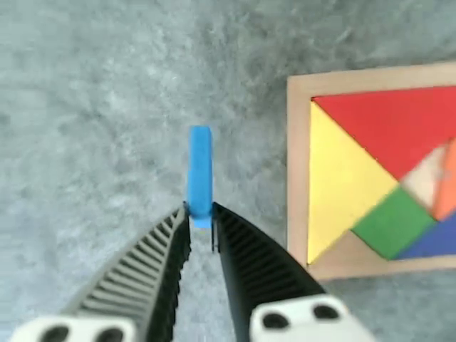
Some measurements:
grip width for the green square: 1.4 inches
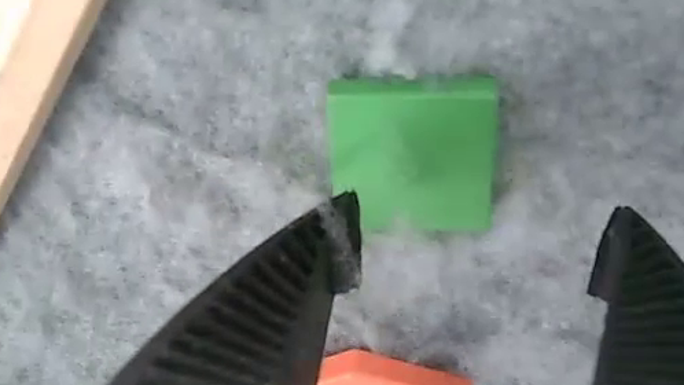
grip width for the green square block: 1.4 inches
